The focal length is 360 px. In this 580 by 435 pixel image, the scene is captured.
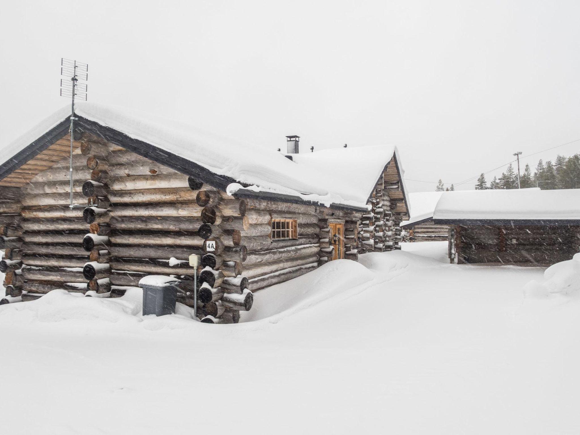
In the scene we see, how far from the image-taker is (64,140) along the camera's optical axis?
26.2ft

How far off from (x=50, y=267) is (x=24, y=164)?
8.04 feet

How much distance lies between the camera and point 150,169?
739cm

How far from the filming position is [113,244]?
7.99 meters

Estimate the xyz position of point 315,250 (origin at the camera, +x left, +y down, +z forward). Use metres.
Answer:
(-0.74, 0.96, 10.77)

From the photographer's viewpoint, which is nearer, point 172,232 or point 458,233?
point 172,232

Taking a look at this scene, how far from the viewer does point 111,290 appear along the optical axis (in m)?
7.91

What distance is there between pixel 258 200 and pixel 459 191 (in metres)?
14.6

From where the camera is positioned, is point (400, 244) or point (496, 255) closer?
point (496, 255)

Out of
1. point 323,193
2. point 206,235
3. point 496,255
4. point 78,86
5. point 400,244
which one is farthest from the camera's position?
point 400,244

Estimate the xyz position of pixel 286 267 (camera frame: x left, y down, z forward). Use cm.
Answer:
(9, 126, 922)

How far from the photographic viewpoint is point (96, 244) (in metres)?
7.60

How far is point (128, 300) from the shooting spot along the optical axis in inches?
279

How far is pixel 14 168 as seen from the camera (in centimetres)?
810

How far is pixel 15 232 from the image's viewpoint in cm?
897

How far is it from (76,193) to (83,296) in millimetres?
2388

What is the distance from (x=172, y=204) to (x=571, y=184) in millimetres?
58672

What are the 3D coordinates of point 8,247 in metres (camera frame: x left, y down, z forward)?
(6.82, 0.72, 8.83)

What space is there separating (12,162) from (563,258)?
1927 centimetres

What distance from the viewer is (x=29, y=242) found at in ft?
29.5

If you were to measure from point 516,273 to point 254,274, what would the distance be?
10.0 metres

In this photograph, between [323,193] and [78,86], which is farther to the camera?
[323,193]

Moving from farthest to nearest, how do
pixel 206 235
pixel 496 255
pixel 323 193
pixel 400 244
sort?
pixel 400 244 > pixel 496 255 > pixel 323 193 > pixel 206 235
